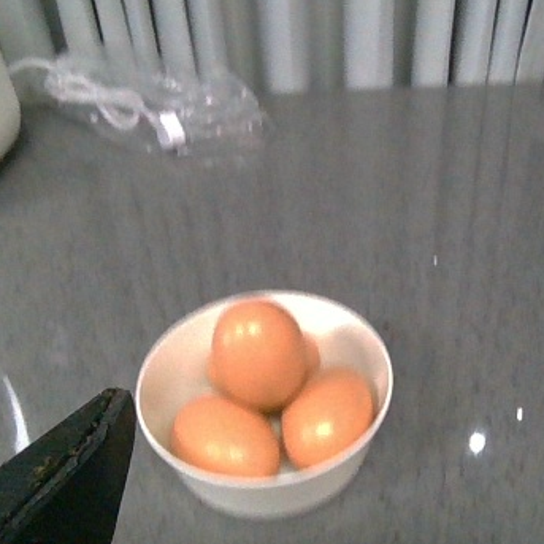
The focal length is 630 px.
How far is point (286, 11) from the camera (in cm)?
68.4
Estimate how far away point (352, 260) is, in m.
0.456
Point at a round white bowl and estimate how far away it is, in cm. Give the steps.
Position in the image: (172, 378)
Opposite edges: (206, 504), (311, 295)
Span in the image = sqrt((311 - 206)^2 + (504 - 295)^2) = 234 px
True span ≈ 11.6 cm
Depth = focal length * true span / span in the image = 630 * 11.6 / 234 = 31.2 cm
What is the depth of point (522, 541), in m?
0.282
